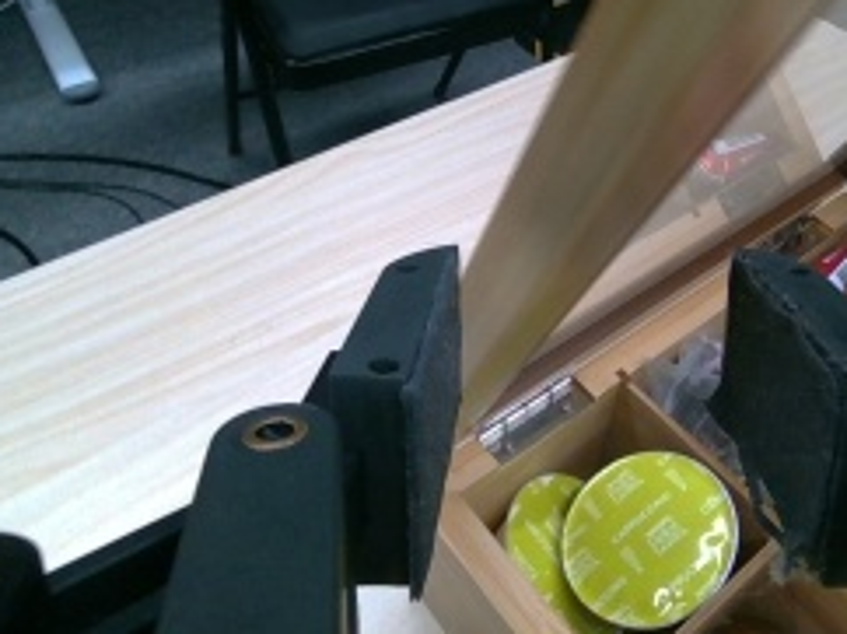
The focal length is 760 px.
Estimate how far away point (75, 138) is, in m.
1.397
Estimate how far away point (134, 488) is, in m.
0.290
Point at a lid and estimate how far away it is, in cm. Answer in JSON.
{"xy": [652, 520], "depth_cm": 22.4}
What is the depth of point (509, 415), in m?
0.238
